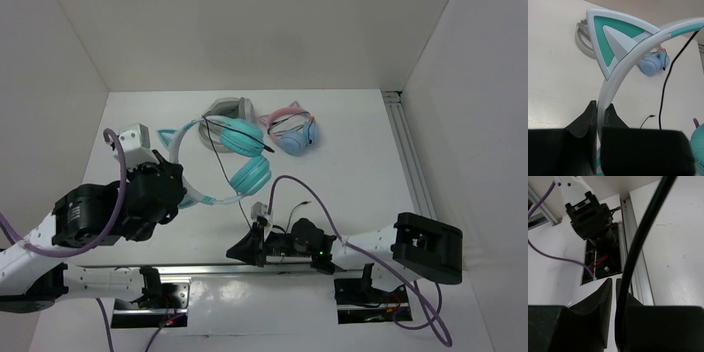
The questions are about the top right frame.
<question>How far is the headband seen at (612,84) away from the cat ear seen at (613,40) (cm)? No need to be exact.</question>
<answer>Around 3 cm, point to point.</answer>
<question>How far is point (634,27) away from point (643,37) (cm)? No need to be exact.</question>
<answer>Around 1 cm, point to point.</answer>
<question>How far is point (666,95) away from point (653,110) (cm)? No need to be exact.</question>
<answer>Around 11 cm, point to point.</answer>
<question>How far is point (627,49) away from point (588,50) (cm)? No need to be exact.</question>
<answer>Around 48 cm, point to point.</answer>
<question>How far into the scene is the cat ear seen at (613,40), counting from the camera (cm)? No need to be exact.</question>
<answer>10 cm, roughly.</answer>
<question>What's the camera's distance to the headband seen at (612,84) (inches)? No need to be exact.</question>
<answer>About 4 in.</answer>
